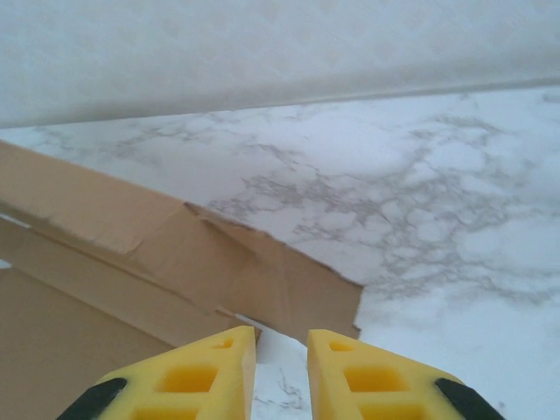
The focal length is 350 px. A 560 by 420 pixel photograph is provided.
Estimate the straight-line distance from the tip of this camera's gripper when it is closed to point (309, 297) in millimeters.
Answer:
109

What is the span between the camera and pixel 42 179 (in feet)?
0.685

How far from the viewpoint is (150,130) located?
0.521 metres

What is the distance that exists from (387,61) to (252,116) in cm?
19.1

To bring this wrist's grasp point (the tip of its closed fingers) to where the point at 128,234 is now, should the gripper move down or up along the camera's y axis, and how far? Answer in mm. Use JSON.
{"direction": "up", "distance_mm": 25}

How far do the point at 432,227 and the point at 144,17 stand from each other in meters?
0.411

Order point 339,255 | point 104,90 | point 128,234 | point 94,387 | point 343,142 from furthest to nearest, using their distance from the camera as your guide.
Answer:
point 104,90 → point 343,142 → point 339,255 → point 128,234 → point 94,387

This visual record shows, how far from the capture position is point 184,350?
0.249 ft

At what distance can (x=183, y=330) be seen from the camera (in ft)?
1.078

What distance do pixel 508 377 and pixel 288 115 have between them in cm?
37.0

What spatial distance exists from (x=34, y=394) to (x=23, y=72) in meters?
0.455

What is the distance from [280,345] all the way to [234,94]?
1.176 ft

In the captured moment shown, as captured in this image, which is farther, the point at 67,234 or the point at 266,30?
the point at 266,30

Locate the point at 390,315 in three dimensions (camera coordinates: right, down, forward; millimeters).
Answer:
(97, 90, 300)

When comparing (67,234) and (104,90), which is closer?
(67,234)

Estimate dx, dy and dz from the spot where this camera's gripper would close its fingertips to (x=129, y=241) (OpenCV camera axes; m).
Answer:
(-0.076, -0.022, 0.078)

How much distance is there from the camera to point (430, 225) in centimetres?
33.8

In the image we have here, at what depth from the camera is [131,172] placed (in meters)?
0.478

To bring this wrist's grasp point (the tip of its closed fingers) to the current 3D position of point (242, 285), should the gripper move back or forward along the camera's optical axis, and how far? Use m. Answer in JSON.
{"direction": "forward", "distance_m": 0.122}

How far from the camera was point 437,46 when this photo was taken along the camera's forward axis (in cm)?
41.0

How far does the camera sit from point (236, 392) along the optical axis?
6.5 centimetres

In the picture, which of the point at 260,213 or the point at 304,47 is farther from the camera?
the point at 304,47

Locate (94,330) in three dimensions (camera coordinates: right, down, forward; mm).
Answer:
(-190, 121, 350)

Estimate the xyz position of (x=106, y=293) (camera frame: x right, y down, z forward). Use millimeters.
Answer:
(-183, 85, 362)

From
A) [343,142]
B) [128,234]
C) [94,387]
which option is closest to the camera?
[94,387]

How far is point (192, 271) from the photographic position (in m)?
0.190

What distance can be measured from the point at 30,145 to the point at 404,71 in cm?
60.0
